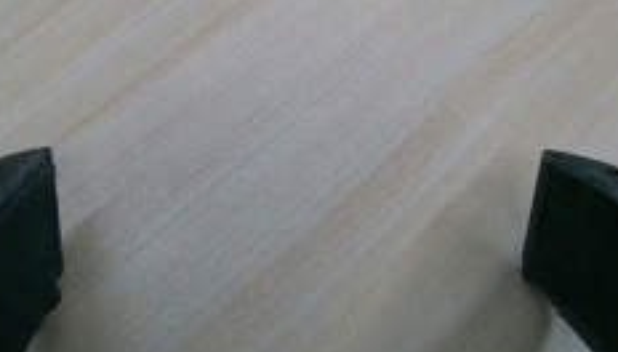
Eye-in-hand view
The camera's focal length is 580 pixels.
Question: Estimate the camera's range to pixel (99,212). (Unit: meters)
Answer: Roughly 0.133 meters.

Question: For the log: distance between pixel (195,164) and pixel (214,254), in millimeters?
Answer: Looks like 23 millimeters.

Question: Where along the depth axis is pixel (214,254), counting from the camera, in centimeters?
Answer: 13.1 centimeters, roughly.

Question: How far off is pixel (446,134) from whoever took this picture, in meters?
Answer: About 0.149 meters.

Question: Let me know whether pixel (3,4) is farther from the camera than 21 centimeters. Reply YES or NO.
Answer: NO.

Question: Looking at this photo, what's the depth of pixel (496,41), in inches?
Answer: That's 6.4 inches.

